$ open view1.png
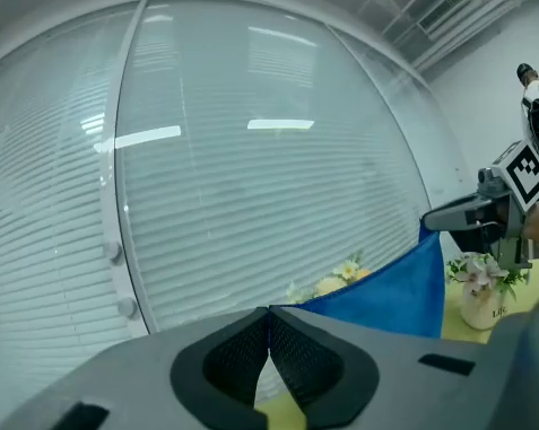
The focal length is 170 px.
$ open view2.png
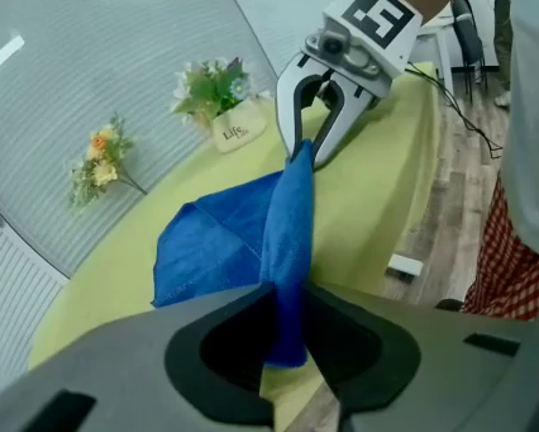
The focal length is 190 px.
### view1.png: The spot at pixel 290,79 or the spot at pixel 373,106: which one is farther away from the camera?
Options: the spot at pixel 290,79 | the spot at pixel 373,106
the spot at pixel 373,106

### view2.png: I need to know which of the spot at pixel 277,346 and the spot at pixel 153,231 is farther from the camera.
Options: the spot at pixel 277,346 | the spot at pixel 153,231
the spot at pixel 153,231

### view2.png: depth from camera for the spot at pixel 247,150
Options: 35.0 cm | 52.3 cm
35.0 cm

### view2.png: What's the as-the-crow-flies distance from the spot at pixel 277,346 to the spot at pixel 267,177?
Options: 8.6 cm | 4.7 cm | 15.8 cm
15.8 cm

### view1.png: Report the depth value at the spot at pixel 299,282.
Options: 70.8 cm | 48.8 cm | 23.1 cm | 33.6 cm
33.6 cm

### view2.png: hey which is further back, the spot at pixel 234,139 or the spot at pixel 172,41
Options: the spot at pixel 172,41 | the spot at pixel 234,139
the spot at pixel 172,41

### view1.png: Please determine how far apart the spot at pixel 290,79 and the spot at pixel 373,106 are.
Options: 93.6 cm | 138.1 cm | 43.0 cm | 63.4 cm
43.0 cm

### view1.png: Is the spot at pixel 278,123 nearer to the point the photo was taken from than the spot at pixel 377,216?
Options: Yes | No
Yes

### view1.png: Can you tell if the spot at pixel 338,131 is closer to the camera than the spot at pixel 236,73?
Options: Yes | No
No

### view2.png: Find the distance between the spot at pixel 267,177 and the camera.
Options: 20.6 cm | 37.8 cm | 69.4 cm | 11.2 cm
20.6 cm

